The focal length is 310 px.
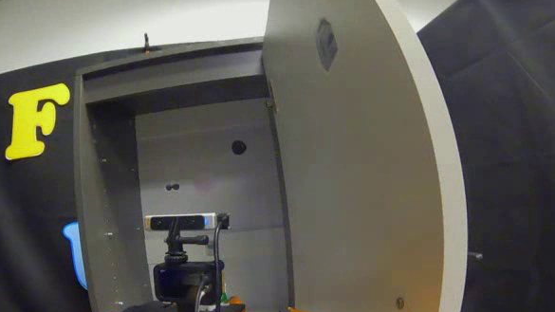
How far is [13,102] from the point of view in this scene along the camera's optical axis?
2.287ft

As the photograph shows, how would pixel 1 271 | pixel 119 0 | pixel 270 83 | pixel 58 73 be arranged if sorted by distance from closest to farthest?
pixel 270 83, pixel 1 271, pixel 58 73, pixel 119 0

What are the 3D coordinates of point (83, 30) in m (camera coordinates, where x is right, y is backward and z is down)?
(-0.684, -0.879, -0.564)

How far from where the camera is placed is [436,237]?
112mm

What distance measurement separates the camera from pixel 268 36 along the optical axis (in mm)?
427

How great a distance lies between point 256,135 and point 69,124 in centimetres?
57.0

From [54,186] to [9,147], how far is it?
0.227m

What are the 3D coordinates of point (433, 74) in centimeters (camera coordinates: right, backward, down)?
(7.2, -12.0, -4.1)

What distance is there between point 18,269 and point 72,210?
28.4cm

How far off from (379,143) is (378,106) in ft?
0.074

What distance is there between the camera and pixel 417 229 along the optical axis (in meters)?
0.127

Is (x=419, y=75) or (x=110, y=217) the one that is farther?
(x=110, y=217)

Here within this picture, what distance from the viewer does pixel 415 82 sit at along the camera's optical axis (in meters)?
0.119

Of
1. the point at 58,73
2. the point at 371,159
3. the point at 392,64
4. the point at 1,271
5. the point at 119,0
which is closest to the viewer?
the point at 392,64

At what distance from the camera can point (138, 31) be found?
0.974m

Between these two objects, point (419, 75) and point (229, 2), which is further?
point (229, 2)

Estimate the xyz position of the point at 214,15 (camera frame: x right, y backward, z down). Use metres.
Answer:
(-0.209, -1.067, -0.634)

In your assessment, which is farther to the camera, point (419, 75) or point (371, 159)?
point (371, 159)

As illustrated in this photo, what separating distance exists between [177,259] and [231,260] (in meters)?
0.420

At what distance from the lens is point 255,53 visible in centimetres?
49.4

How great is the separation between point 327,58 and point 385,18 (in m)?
0.094

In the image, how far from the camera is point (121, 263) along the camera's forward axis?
490 mm

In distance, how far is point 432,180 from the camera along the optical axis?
11.6 centimetres
